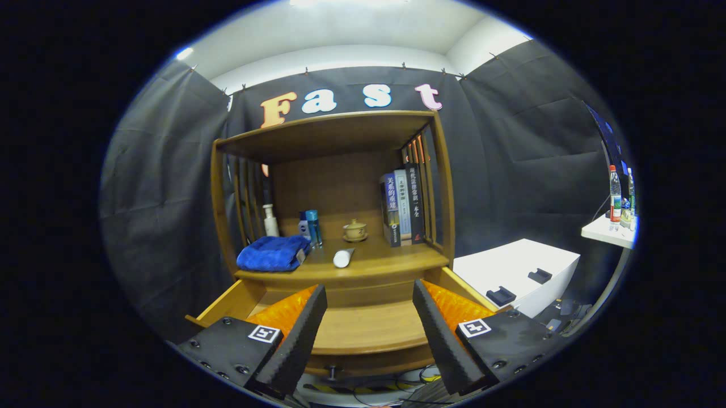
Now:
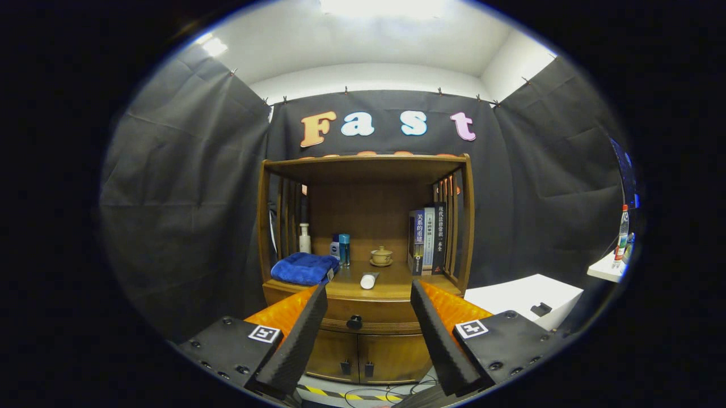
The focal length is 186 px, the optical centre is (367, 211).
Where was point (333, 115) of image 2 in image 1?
[294, 96]
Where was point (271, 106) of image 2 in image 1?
[230, 96]
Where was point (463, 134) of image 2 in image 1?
[429, 104]
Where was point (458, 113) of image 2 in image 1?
[422, 85]
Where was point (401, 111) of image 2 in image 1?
[364, 85]
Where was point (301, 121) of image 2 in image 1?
[260, 105]
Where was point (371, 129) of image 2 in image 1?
[333, 104]
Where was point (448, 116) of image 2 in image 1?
[413, 88]
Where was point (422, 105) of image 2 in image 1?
[386, 79]
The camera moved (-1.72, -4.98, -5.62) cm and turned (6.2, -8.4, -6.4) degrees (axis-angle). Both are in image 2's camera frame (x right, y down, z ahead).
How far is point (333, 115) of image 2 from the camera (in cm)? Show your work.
Match in image 1: (294, 96)
Lens distortion: too large to triangulate
Depth by eye ≈ 125.3 cm
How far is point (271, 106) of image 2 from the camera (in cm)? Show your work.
Match in image 1: (230, 96)
Lens distortion: too large to triangulate
Depth by eye ≈ 130.8 cm
